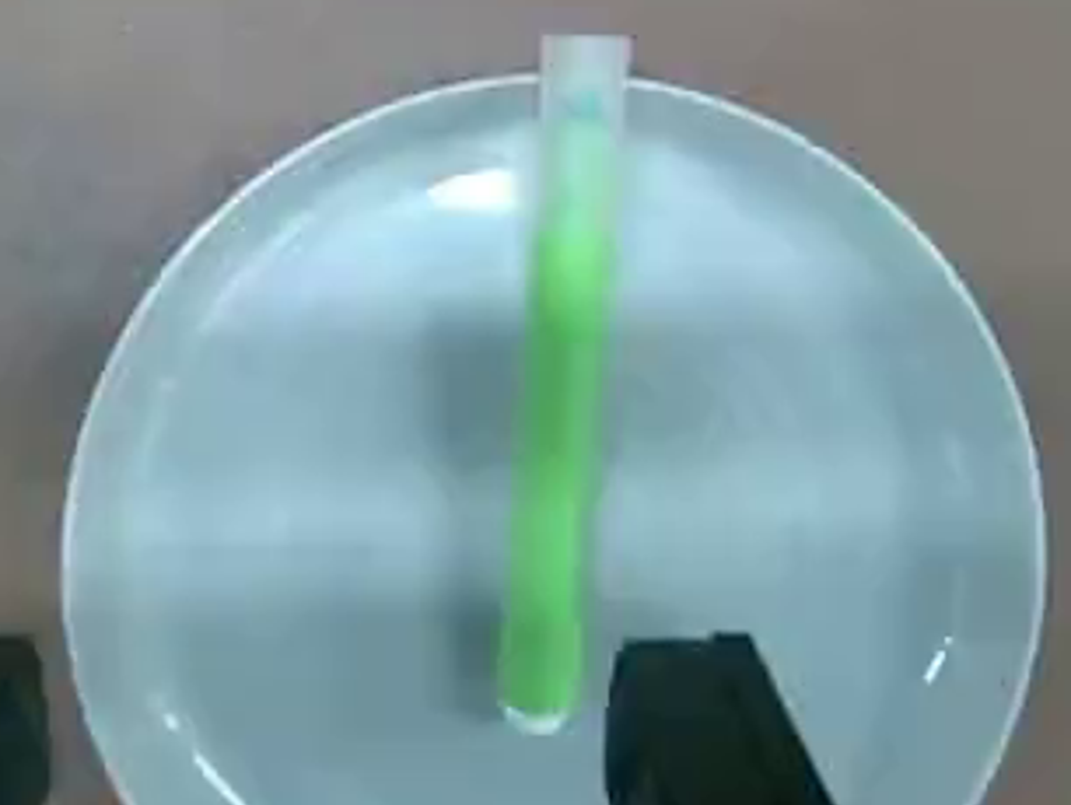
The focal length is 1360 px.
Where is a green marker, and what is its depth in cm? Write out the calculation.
Location: (551, 407)
Edges: (537, 734), (589, 36)
Span in pixels = sqrt((589 - 537)^2 + (734 - 36)^2) = 700 px
Actual span ≈ 13.1 cm
Depth = focal length * actual span / span in pixels = 1360 * 13.1 / 700 = 25.5 cm
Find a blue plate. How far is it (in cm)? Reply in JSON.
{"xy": [239, 442], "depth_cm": 26.2}
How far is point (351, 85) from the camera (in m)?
0.267
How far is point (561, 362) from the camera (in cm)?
25.6
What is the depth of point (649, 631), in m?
0.268
